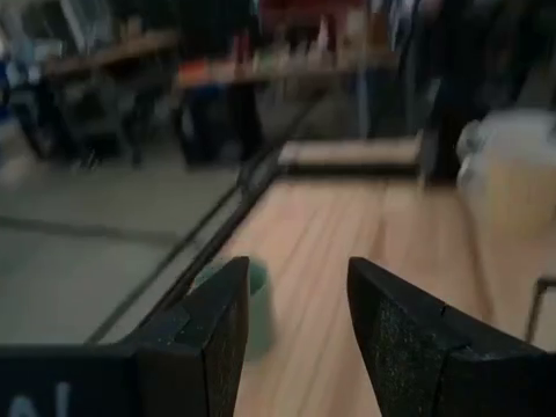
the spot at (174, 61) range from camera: 380.2 cm
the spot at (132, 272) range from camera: 211.3 cm
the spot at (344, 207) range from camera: 69.0 cm
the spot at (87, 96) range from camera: 347.9 cm
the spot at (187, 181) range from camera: 303.6 cm
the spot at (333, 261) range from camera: 56.4 cm
